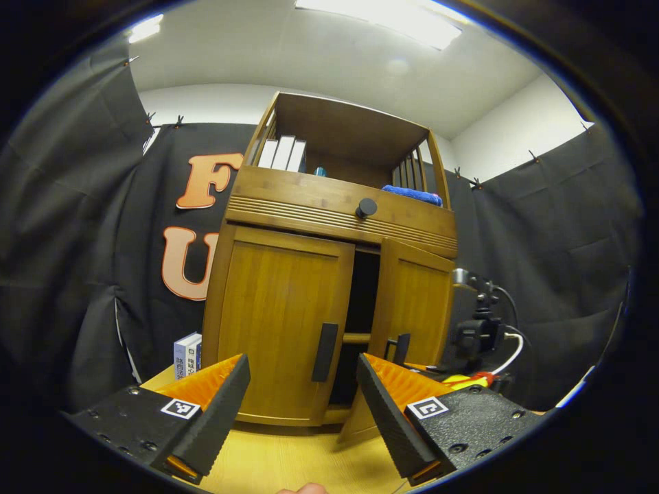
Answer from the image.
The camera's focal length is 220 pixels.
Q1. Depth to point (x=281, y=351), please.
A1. about 0.37 meters

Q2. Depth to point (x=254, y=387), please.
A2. about 0.34 meters

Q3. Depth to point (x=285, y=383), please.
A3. about 0.36 meters

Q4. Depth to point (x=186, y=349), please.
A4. about 0.42 meters

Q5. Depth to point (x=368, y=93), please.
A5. about 1.81 meters

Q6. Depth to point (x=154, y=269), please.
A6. about 0.72 meters

